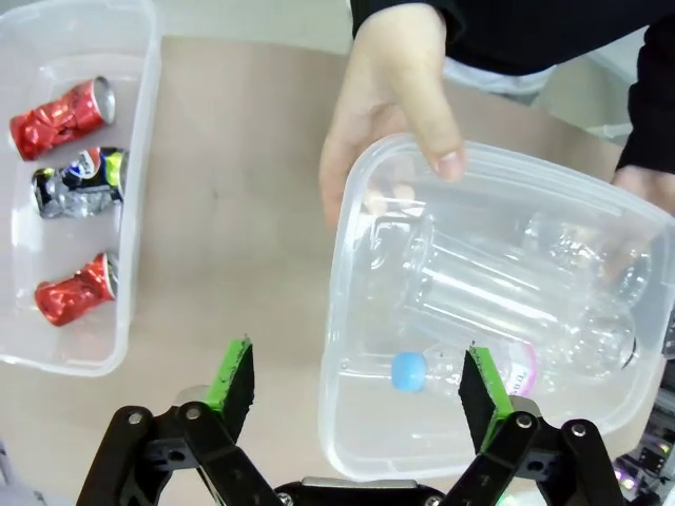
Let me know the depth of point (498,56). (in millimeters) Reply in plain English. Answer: The depth of point (498,56) is 401 millimeters.
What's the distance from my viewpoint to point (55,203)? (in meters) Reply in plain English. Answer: Measured from the camera, point (55,203) is 0.31 meters away.
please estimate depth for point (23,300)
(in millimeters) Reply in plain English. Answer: The distance from the camera to point (23,300) is 337 millimeters.
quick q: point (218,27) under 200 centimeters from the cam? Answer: Yep.
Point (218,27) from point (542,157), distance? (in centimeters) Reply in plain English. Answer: Taking depth into account, point (218,27) and point (542,157) are 102 centimeters apart.
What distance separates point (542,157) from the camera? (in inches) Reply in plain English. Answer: The camera is separated from point (542,157) by 18 inches.
